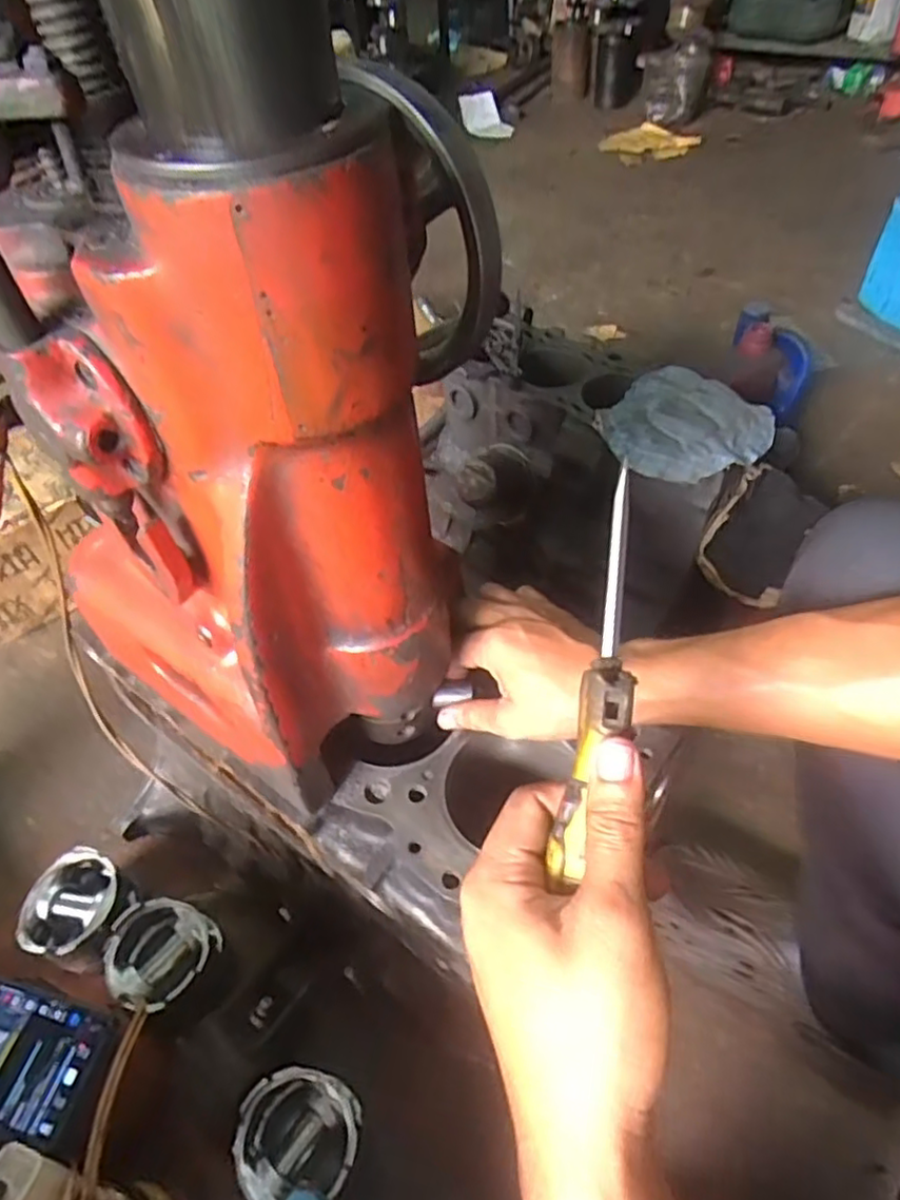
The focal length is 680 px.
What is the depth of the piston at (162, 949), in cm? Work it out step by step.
Edges: (196, 908), (111, 997)
True size across the line of sight: about 11.6 cm
Apparent size = sqrt((196 - 111)^2 + (997 - 908)^2) = 123 px
Distance from the camera = focal length * true size / apparent size = 680 * 11.6 / 123 = 64.1 cm
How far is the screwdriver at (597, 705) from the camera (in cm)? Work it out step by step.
Edges: (629, 471), (550, 887)
True size across the line of sight: about 16.3 cm
Apparent size = sqrt((629 - 550)^2 + (887 - 471)^2) = 423 px
Distance from the camera = focal length * true size / apparent size = 680 * 16.3 / 423 = 26.2 cm
